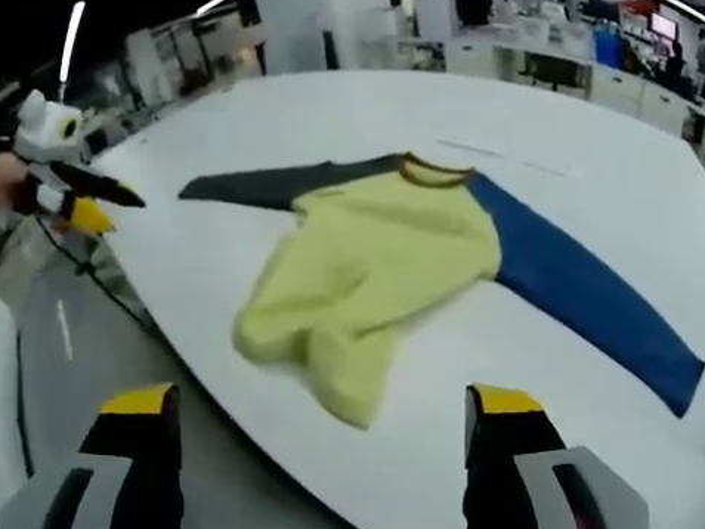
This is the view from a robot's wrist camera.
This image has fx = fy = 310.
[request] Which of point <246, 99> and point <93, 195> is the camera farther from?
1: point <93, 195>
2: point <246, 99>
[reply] 2
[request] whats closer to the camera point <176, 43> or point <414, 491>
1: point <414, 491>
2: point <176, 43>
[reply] 1
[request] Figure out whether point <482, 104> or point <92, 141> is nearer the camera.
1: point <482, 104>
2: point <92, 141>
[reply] 1
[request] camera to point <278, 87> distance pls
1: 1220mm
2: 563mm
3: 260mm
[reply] 1
